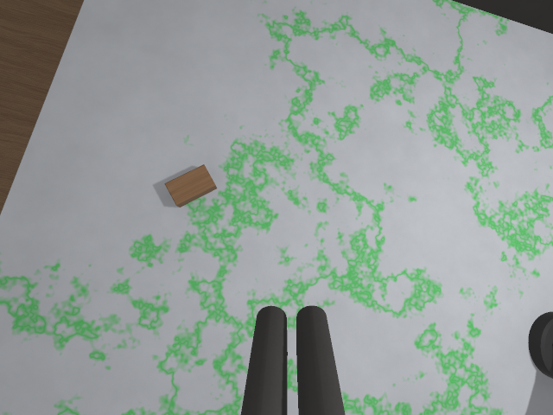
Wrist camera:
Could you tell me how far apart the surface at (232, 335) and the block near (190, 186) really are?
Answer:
about 7.4 in
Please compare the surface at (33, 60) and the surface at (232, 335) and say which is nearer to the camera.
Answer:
the surface at (232, 335)
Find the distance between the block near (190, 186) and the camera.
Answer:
about 13.6 in
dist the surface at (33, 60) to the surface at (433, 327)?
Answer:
about 65.3 in
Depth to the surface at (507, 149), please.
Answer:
about 16.7 in
